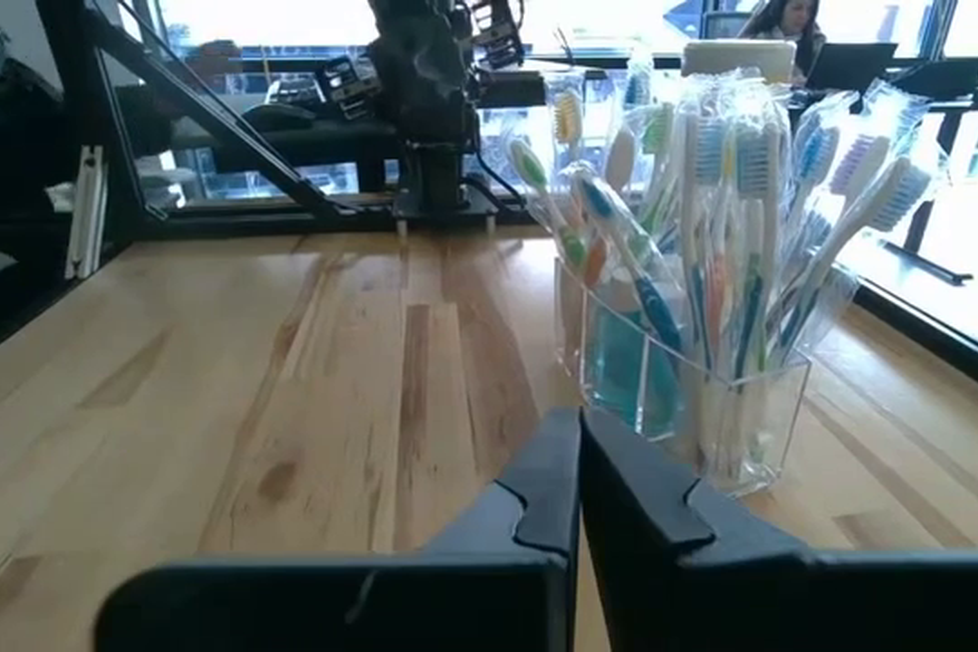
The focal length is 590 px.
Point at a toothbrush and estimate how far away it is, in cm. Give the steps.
Position in the image: (604, 205)
Edges: (587, 176), (680, 338)
Apparent size = sqrt((680 - 587)^2 + (338 - 176)^2) = 187 px
Real size: about 9.4 cm
Depth = focal length * real size / apparent size = 590 * 9.4 / 187 = 29.7 cm
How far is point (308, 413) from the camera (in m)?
0.367
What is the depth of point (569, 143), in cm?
32.4
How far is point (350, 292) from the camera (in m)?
0.519
